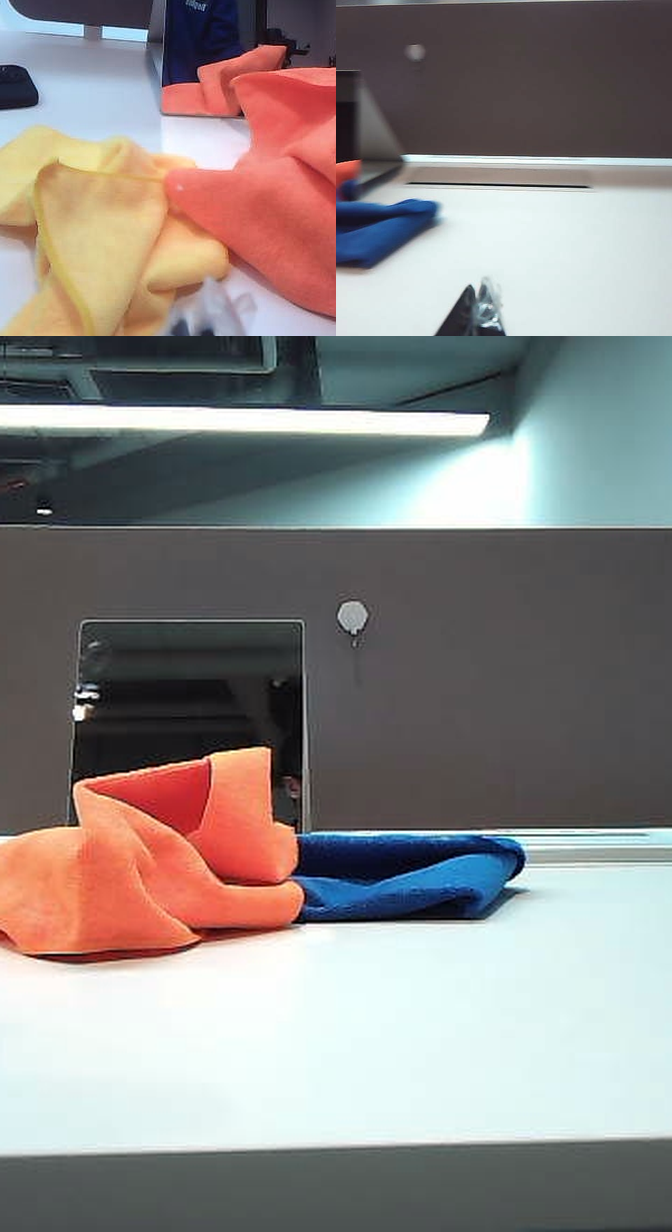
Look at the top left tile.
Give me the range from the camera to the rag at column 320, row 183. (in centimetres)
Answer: 31.3
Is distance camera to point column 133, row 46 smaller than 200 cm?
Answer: yes
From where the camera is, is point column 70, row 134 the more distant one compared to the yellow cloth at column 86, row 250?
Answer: yes
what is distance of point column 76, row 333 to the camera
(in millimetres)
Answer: 257
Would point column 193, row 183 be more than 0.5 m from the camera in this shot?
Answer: no
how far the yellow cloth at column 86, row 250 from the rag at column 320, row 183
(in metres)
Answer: 0.146
